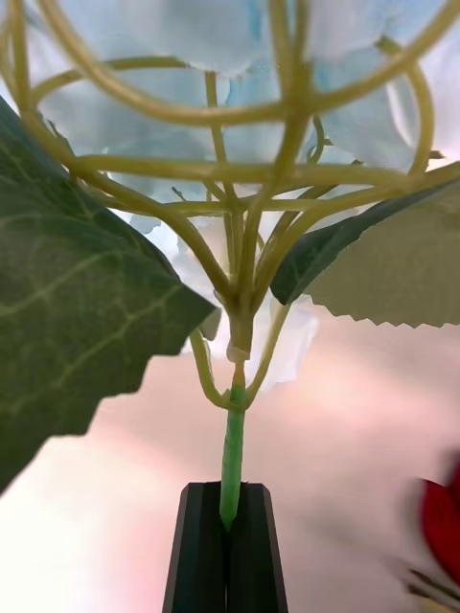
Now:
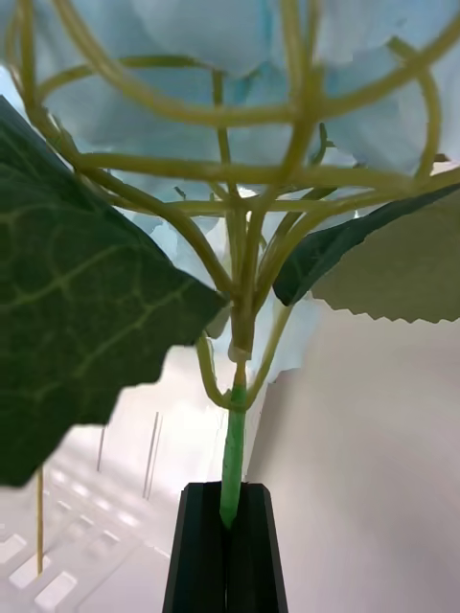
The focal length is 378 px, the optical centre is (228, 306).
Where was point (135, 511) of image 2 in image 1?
out of view
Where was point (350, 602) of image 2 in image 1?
out of view
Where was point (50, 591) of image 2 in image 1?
out of view
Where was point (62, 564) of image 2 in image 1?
out of view
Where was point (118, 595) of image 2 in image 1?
out of view
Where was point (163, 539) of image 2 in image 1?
out of view
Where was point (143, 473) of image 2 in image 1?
out of view
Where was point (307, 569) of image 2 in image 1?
out of view
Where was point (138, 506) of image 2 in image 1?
out of view
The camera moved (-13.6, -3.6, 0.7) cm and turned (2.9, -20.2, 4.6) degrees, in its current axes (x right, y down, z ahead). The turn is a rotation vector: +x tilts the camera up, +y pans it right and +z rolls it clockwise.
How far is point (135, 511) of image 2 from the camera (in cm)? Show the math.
Match in image 1: out of view, so can't triangulate
Estimated depth ~ 29.2 cm
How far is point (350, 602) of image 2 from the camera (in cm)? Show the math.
Match in image 1: out of view, so can't triangulate
Estimated depth ~ 23.1 cm
